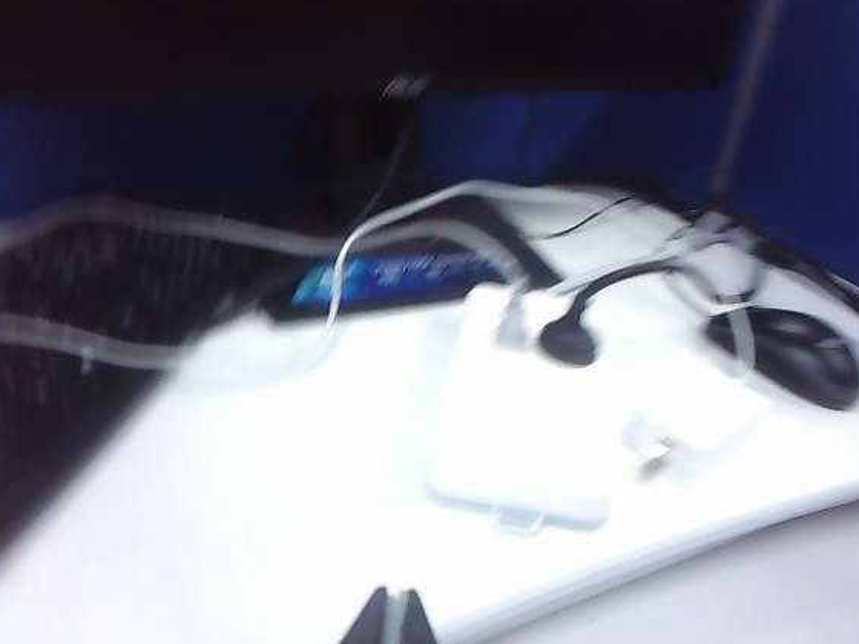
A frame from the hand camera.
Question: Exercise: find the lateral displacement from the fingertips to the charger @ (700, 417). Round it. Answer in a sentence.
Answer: Laterally, the charger @ (700, 417) lies away from the gripper tips by 13 cm right.

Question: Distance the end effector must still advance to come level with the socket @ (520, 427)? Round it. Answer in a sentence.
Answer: The approach-axis offset between the TCP and the socket @ (520, 427) is 22 cm.

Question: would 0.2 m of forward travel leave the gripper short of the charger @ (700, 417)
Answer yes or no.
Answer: yes

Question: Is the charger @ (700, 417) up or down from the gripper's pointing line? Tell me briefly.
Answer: You'd move down.

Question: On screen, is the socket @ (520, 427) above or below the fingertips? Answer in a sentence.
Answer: The socket @ (520, 427) appears above the fingertips in the photo.

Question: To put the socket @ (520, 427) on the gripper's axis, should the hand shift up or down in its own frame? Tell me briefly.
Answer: Move the gripper down.

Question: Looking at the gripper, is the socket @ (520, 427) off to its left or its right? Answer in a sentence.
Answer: Horizontally, the socket @ (520, 427) is offset from the gripper to the right.

